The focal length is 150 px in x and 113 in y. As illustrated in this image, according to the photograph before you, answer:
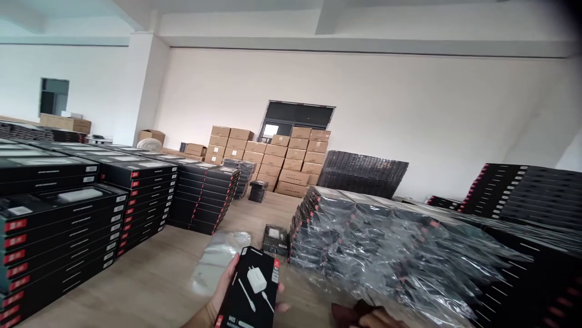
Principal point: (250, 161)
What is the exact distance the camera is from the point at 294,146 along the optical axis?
236.9 centimetres

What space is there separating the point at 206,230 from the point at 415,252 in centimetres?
64.2

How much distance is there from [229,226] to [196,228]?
14.1cm

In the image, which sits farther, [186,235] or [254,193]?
[254,193]

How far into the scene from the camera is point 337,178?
2296mm

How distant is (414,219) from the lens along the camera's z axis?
40.8 cm

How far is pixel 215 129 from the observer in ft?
8.575

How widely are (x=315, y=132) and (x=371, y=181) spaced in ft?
4.317

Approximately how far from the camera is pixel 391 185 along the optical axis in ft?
7.339

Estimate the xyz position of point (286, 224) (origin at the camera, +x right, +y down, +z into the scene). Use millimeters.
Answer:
(187, 432, 753)

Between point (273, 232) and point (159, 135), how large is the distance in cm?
365.8

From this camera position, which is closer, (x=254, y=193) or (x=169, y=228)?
(x=169, y=228)

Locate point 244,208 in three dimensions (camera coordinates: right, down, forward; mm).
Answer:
(-36, 373, 863)

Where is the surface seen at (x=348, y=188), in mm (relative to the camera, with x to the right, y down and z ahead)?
(1473, 533, 2186)

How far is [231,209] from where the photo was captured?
2.732ft

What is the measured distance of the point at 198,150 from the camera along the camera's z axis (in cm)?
324.5

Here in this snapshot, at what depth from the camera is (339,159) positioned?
244.5cm

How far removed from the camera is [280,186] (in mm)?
2147

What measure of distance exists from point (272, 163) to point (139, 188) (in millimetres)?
2167

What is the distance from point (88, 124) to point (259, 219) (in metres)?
5.237
